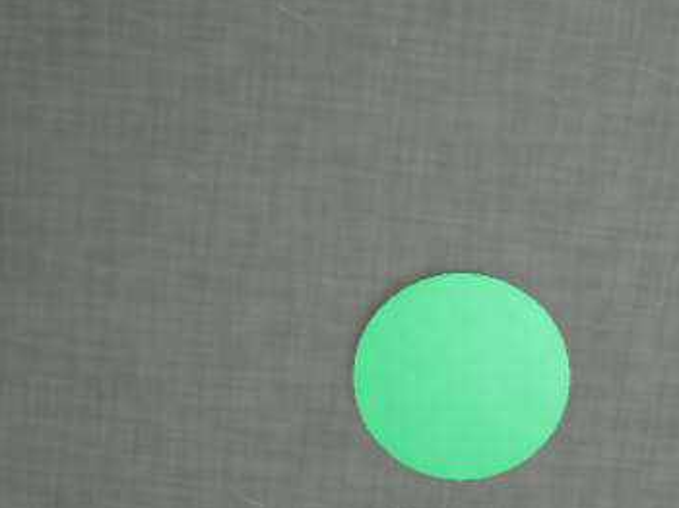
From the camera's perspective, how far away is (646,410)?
0.38 m

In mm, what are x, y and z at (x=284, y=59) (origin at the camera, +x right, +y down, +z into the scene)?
(-23, -83, 365)

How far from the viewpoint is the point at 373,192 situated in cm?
37.2

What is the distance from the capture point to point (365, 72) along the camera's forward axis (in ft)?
1.19

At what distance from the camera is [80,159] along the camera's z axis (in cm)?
38.4

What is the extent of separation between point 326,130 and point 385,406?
0.410 feet

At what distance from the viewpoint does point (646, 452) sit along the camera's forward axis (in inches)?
15.05

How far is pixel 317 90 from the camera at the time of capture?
0.37 m

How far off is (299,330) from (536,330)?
10.5cm

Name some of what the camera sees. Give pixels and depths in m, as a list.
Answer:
- coaster (460, 375): 0.380 m

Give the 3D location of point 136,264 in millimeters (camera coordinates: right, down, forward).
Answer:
(-89, 4, 391)

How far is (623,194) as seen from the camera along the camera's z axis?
36.0cm

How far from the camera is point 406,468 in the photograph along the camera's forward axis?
39.7 cm
